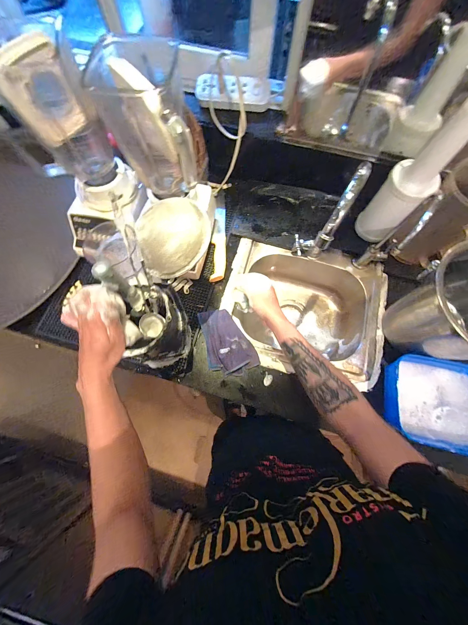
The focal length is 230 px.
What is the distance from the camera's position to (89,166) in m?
0.456

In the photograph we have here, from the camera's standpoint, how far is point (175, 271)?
34.0 centimetres

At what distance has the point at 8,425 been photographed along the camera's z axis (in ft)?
5.007

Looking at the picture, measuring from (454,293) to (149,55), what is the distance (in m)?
0.712

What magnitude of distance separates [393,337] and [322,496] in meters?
0.422

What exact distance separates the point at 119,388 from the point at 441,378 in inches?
52.16

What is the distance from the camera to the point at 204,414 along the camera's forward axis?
1384 mm

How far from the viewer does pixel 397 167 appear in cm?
47.5

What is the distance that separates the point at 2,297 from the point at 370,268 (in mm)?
1174

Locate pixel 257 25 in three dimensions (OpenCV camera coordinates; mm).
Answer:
(49, -604, 476)

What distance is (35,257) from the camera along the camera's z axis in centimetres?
85.0

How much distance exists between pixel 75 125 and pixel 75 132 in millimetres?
10

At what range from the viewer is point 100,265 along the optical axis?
0.321 meters

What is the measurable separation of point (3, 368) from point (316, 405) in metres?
2.111

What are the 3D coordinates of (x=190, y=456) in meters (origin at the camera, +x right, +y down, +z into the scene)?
(-0.252, 0.839, 1.322)

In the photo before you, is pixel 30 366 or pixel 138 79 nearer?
pixel 138 79

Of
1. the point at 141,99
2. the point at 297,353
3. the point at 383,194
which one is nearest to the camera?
the point at 141,99

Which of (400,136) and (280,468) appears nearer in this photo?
(280,468)

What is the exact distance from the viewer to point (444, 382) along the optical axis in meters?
0.510

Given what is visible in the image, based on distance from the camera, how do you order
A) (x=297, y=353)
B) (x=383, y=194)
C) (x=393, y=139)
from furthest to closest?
1. (x=393, y=139)
2. (x=383, y=194)
3. (x=297, y=353)

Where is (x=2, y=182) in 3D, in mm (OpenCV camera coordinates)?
(-785, -441, 769)

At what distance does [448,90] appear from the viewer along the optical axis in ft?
1.575
